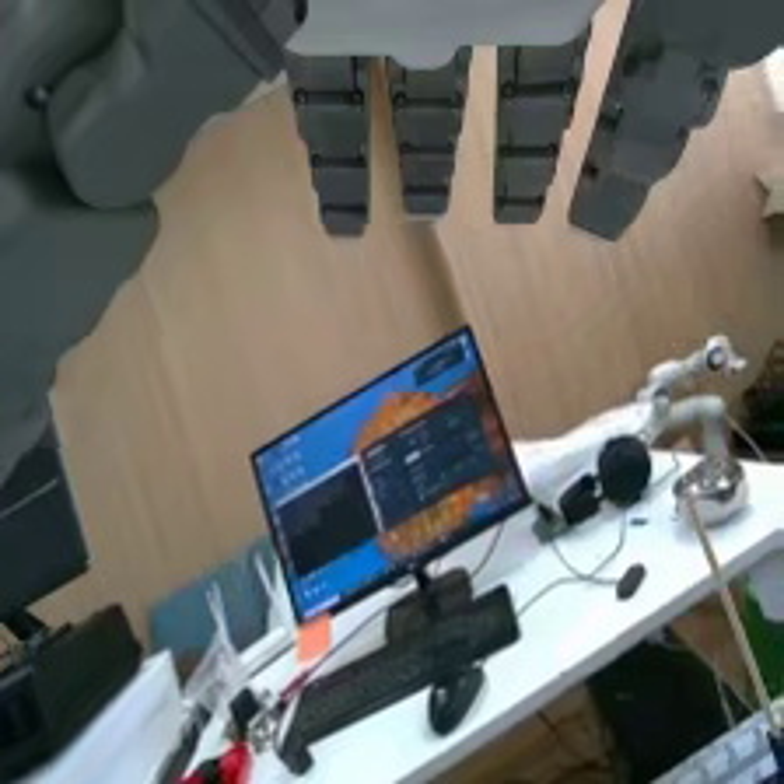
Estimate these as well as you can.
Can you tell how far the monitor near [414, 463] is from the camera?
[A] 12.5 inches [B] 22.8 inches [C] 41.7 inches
C
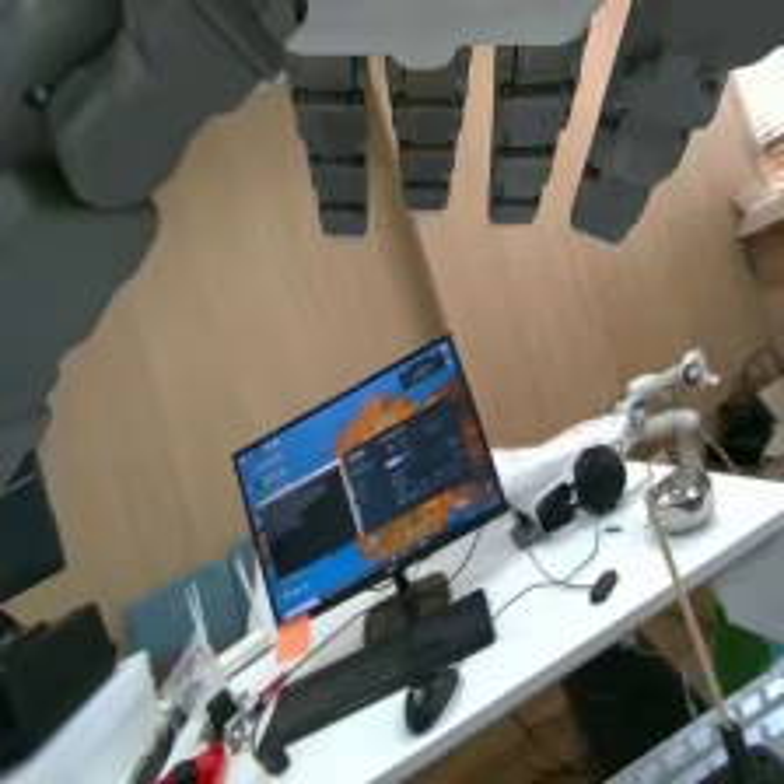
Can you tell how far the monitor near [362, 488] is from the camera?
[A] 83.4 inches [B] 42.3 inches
B
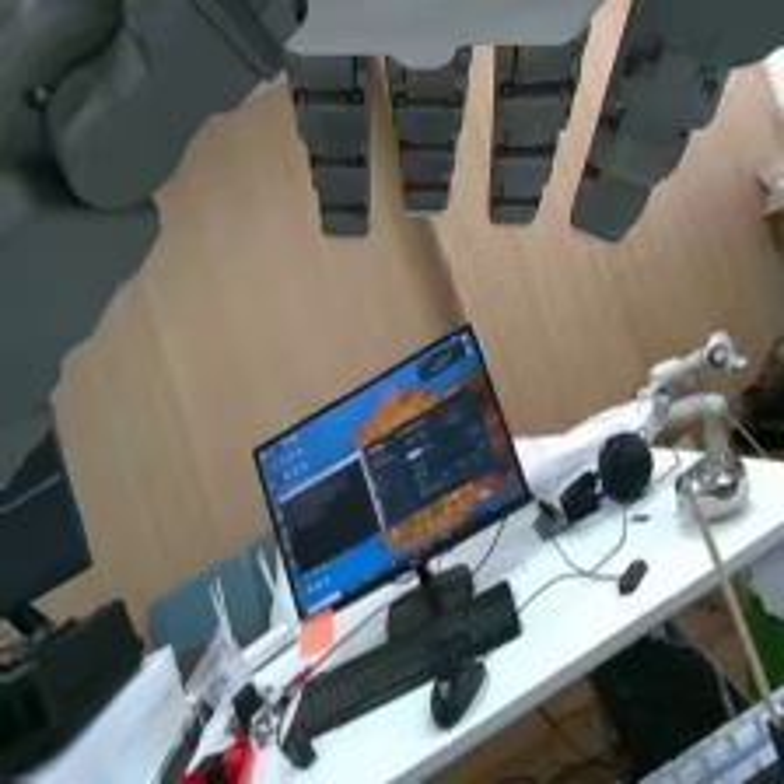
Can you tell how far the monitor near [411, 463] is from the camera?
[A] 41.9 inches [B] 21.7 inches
A
